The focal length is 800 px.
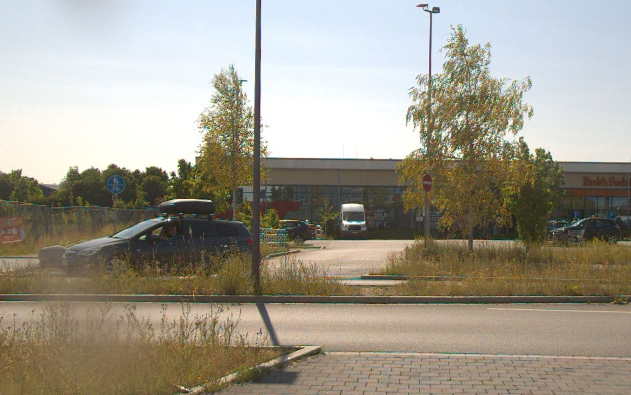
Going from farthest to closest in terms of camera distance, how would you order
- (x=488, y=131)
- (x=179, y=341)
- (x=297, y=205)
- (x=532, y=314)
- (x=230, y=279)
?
(x=297, y=205) → (x=488, y=131) → (x=230, y=279) → (x=532, y=314) → (x=179, y=341)

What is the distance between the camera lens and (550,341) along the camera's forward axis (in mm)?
10001

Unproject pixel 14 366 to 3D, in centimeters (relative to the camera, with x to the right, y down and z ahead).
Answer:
(-281, 151, 773)

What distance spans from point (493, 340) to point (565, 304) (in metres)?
4.06

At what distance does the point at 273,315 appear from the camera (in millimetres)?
12409

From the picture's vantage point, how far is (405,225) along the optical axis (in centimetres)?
7373

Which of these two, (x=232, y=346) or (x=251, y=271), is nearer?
(x=232, y=346)

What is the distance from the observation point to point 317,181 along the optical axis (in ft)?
243

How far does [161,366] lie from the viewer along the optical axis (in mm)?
7397

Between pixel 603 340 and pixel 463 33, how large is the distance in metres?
20.5

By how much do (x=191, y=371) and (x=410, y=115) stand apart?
2301cm

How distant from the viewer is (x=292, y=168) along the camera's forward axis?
7138 centimetres

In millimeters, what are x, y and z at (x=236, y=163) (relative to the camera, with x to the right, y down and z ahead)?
(-2895, -1195, 29700)

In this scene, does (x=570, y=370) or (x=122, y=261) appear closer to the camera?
(x=570, y=370)

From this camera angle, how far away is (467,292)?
46.5 feet

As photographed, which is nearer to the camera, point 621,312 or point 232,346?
point 232,346

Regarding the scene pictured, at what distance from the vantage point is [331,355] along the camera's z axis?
8.98 metres

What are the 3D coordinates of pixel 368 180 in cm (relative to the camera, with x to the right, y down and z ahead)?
(490, -153, 7398)

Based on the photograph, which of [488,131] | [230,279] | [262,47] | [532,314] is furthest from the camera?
[488,131]

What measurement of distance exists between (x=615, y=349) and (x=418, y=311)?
151 inches

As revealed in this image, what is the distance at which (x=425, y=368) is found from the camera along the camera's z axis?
326 inches

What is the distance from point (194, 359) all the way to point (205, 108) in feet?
76.9

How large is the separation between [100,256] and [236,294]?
501 centimetres
